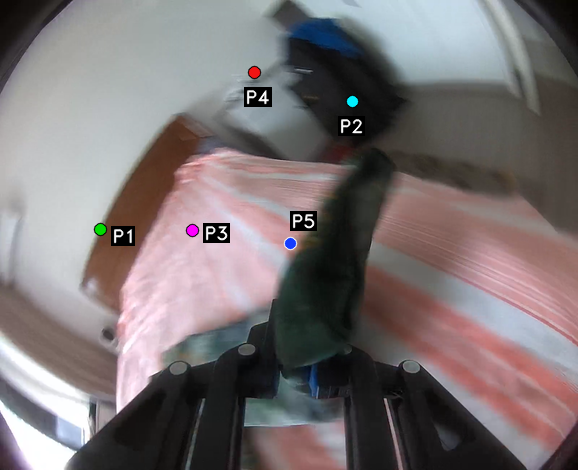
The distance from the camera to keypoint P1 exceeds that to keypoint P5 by 38 inches.
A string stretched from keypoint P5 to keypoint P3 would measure 31 inches.
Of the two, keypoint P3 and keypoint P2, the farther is keypoint P2.
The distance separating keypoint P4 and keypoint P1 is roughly 75 inches.
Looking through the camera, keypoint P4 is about 60 inches away.
